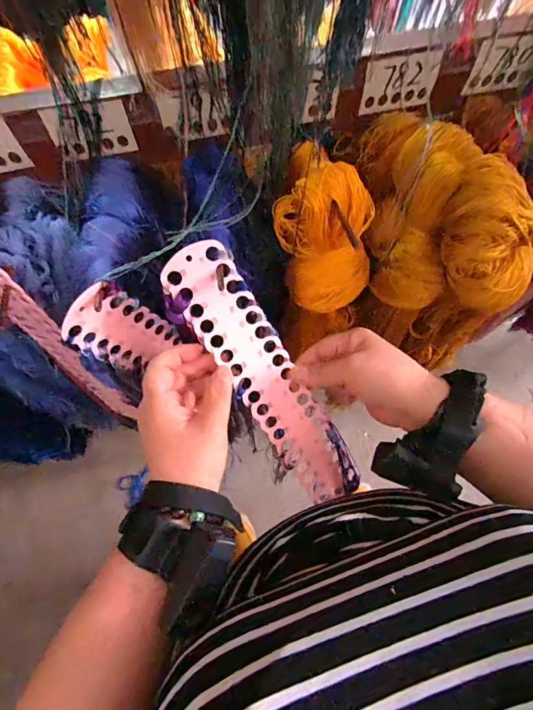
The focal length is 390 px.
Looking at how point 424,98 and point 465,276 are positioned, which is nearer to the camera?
point 465,276

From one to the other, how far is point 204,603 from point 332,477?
0.18 meters

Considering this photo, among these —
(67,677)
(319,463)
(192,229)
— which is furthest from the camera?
(319,463)

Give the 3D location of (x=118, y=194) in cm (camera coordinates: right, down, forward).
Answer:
(-14.4, -15.6, 37.9)

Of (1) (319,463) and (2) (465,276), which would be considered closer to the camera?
(2) (465,276)

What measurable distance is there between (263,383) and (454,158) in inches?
10.71

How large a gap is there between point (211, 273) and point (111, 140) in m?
0.18

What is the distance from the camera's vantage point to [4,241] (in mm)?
344

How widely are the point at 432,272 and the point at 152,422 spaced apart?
0.973ft

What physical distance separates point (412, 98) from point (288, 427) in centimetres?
36.5

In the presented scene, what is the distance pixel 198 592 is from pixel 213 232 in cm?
28.6

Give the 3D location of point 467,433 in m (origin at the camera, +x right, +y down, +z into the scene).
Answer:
(0.156, 0.061, 0.304)

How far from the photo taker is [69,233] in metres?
0.37

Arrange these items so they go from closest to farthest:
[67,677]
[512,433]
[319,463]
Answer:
[67,677] → [512,433] → [319,463]

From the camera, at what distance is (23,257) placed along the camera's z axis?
1.145 ft

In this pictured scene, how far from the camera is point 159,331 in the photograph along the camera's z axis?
1.270ft

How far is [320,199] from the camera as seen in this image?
0.35m

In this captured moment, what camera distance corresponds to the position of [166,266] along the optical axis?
1.016 ft

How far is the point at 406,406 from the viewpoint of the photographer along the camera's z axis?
324mm

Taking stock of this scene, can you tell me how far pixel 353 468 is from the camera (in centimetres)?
40.8

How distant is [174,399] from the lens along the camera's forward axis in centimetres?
32.1

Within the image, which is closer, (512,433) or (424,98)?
(512,433)

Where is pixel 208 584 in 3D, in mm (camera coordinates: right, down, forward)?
(-40, 159, 271)
